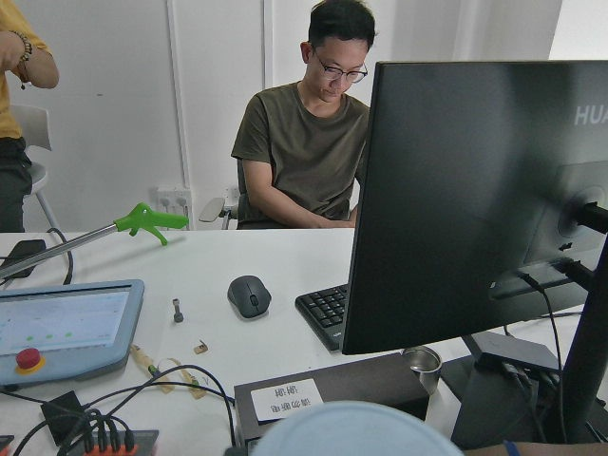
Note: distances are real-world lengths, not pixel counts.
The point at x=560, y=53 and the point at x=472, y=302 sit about 135 cm from each other.
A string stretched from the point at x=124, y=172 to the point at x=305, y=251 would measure 159 cm.
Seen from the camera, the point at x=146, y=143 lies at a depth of 218 cm.
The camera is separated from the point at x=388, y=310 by 48 cm.
